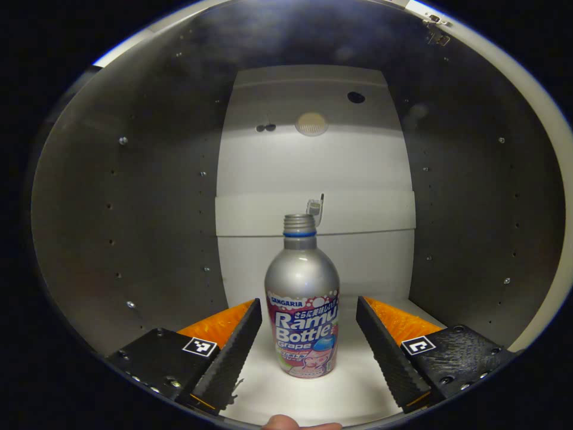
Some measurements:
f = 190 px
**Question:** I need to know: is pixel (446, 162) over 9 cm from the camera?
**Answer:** Yes

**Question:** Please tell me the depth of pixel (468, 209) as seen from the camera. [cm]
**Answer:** 15.0

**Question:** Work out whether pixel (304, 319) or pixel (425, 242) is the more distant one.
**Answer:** pixel (425, 242)

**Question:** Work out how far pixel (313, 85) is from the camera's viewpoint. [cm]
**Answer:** 30.5

